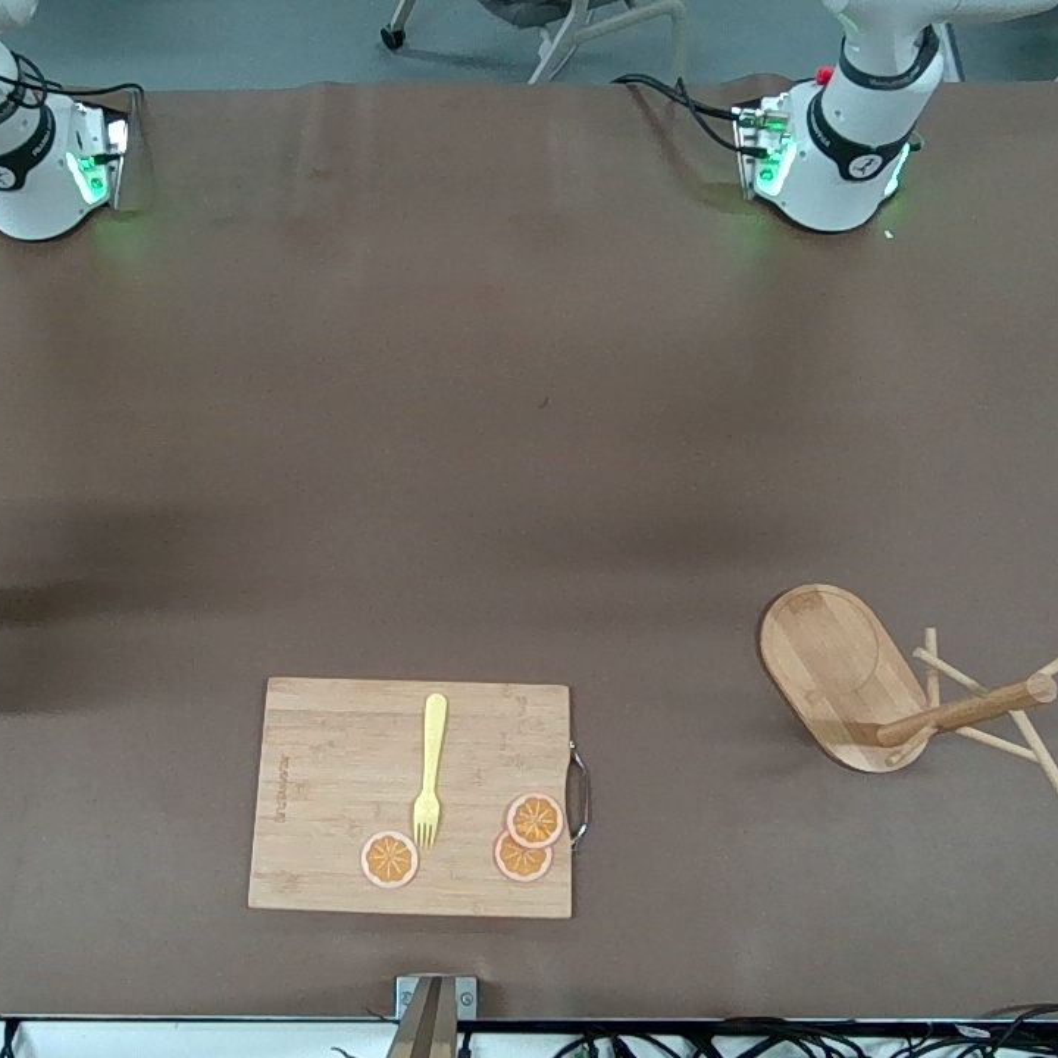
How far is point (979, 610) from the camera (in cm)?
109.3
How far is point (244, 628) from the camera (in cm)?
110.2
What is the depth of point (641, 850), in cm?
101.3
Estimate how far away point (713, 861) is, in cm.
100.4
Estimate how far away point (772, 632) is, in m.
1.077
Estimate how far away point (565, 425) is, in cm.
118.3
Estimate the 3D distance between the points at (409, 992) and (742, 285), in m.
0.931
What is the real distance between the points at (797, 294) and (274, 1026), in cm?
105.3
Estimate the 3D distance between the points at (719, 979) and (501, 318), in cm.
79.1
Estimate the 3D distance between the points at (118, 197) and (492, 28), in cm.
154.6
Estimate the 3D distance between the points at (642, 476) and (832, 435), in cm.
24.1
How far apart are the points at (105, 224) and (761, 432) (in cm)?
89.3
